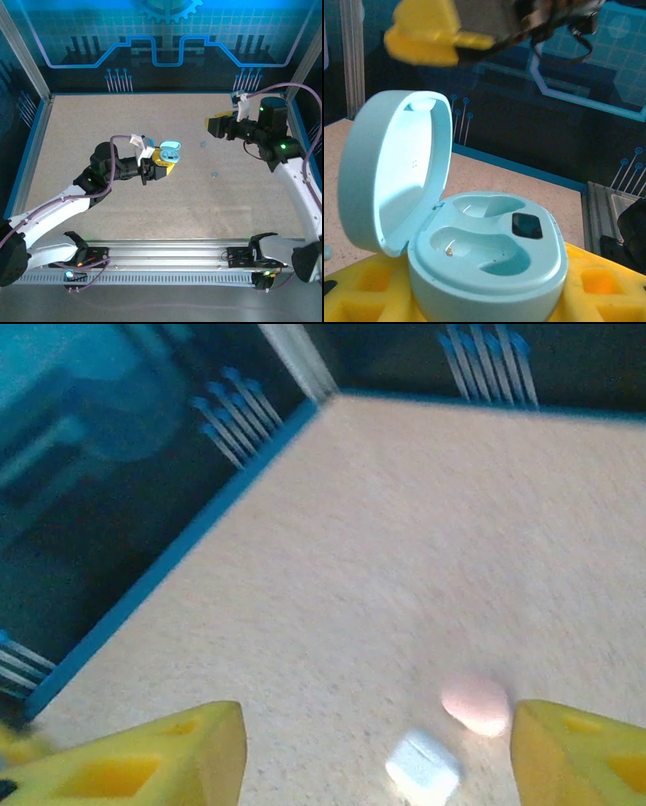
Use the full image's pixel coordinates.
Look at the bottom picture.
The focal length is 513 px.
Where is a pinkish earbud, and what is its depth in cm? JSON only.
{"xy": [477, 706], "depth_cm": 40.4}
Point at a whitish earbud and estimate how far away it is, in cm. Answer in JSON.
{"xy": [423, 769], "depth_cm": 39.5}
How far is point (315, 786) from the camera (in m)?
0.448
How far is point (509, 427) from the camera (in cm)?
64.1
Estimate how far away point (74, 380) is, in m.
0.694
